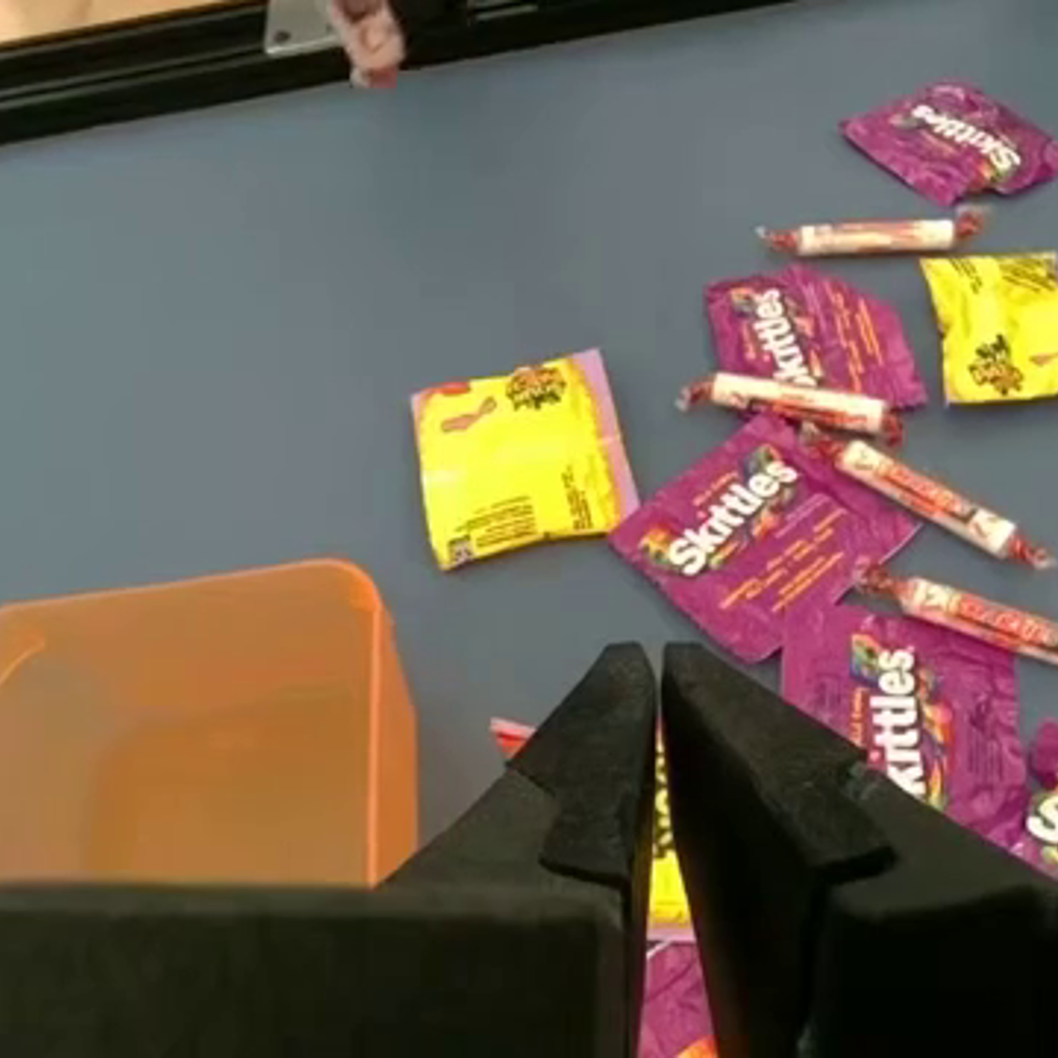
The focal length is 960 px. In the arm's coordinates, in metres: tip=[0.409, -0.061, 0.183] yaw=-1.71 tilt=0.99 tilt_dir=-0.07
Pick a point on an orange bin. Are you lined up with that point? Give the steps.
Orange bin: at (166, 747)
Where the gripper would land if lowered straight down: (680, 1012)
Gap right in the image ≈ -0.165 m
Gap up in the image ≈ 0.082 m
Image right, in the arm's axes = (cos(yaw), sin(yaw)) = (cos(-1.71), sin(-1.71)) = (-0.139, -0.990)
Image up, in the arm's axes = (-sin(yaw), cos(yaw)) = (0.990, -0.139)
Move = gap right * image right + gap up * image up = -0.165 * (-0.139, -0.990) + 0.082 * (0.990, -0.139) = (0.104, 0.152) m
New position = tip + move = (0.409, -0.061) + (0.104, 0.152) = (0.513, 0.091) m
Distance to move = sqrt(0.104^2 + 0.152^2) = 0.184 m
Lined up (within 0.02 m)? 0.184 >= 0.02, so no
